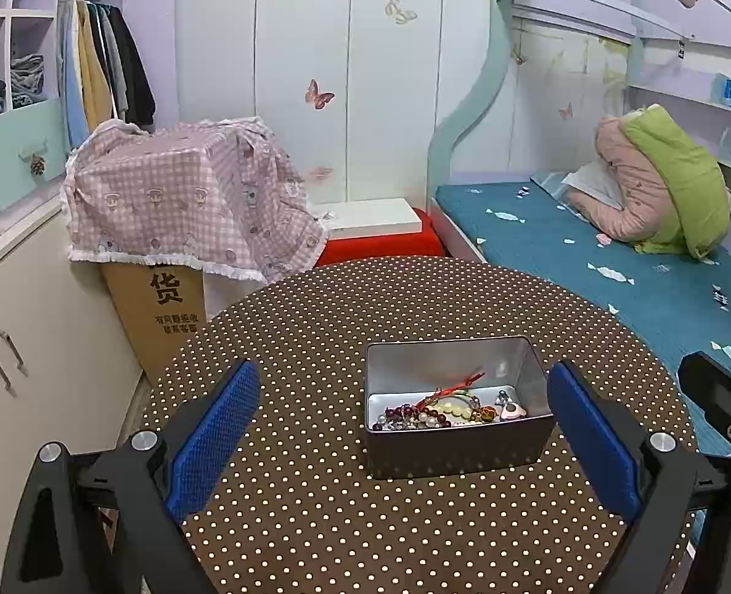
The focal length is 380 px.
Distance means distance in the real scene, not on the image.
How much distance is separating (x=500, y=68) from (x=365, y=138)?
69.7 centimetres

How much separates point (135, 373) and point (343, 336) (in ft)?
3.68

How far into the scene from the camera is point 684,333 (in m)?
0.75

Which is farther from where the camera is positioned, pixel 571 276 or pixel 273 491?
pixel 571 276

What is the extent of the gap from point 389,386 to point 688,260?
55.86 inches

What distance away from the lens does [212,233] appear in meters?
0.90

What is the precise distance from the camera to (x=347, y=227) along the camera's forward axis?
1.46m

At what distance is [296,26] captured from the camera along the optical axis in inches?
48.52

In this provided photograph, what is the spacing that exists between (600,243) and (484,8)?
1135mm

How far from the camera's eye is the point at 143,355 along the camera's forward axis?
1.16m

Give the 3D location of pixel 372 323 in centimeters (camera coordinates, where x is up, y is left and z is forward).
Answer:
(-3.2, -0.8, 45.0)

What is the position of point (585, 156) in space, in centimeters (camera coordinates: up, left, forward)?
(73.4, -116.9, 167.7)

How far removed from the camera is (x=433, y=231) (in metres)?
1.64

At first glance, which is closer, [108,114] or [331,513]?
[331,513]

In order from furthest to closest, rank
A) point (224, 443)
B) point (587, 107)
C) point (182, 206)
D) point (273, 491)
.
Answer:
point (587, 107) → point (182, 206) → point (273, 491) → point (224, 443)

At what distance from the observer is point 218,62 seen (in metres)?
1.26

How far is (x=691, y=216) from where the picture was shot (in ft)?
3.13

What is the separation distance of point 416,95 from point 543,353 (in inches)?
56.01

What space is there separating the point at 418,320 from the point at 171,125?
142.7 cm

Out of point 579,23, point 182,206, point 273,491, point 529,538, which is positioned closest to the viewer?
point 529,538

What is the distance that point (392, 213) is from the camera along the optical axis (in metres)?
1.57

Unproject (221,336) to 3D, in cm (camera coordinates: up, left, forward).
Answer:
(-4.9, 17.4, 43.3)
